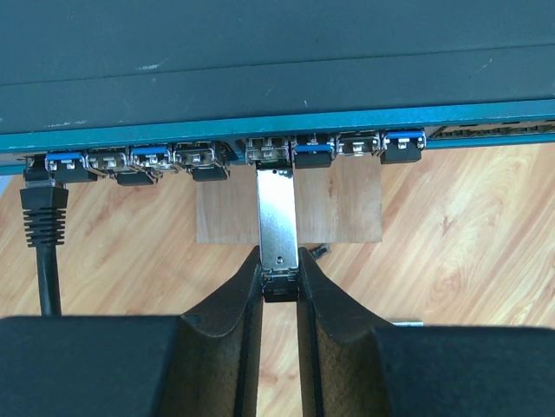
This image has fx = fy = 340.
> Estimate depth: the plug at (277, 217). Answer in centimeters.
12.4 centimeters
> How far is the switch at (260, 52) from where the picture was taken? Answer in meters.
0.100 meters
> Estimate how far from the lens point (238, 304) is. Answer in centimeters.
8.6 centimeters
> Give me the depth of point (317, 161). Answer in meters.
0.109 meters
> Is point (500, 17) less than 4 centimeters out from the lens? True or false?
false
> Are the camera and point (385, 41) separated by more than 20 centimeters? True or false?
false
